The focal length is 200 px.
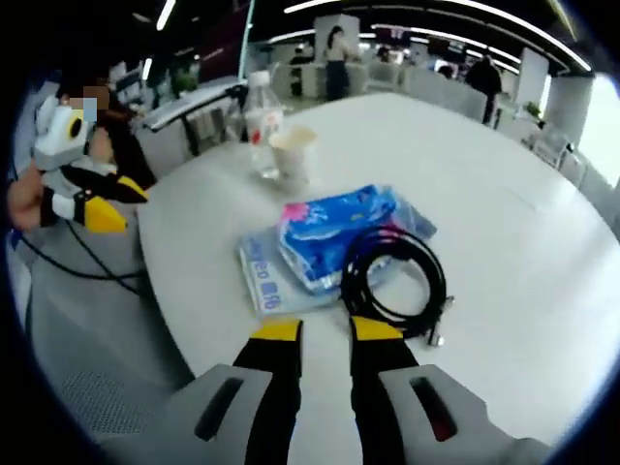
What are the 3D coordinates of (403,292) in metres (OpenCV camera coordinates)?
(0.086, 0.065, 0.189)

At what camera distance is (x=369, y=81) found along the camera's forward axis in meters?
2.283

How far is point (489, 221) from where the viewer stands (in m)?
0.244

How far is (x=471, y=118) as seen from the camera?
694mm

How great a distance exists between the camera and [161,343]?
150 millimetres

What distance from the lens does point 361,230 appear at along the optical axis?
20.4cm

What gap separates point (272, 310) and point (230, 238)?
124 mm

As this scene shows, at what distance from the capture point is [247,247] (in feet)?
0.696

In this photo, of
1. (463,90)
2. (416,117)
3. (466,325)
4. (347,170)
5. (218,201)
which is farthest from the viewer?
(463,90)

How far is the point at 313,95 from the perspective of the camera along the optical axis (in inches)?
132.37

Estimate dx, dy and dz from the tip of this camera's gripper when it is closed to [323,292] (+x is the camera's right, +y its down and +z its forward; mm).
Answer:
(-7, 5, 58)

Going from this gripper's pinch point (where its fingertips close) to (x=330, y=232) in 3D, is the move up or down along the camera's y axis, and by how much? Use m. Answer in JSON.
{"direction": "up", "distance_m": 0.051}

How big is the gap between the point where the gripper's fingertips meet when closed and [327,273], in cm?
6.6

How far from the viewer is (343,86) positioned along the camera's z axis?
2755mm

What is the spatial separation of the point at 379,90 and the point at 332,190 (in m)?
2.875

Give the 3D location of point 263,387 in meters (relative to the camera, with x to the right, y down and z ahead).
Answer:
(-0.017, 0.049, 0.047)

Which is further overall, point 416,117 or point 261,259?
point 416,117

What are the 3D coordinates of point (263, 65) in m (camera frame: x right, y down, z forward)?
(-1.174, -3.494, 3.298)

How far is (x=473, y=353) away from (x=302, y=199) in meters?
0.290

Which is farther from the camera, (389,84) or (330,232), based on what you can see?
(389,84)

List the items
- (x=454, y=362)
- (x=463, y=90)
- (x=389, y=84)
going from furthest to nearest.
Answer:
(x=389, y=84) → (x=463, y=90) → (x=454, y=362)

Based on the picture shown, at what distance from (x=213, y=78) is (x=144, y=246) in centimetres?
51.3

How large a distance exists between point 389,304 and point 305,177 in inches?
7.81

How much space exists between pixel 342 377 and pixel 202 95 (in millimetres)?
577

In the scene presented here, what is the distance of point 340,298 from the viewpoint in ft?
0.609

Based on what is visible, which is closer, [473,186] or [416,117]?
[473,186]

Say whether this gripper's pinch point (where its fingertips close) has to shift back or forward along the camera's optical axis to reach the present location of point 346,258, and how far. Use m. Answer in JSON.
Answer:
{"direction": "forward", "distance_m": 0.064}
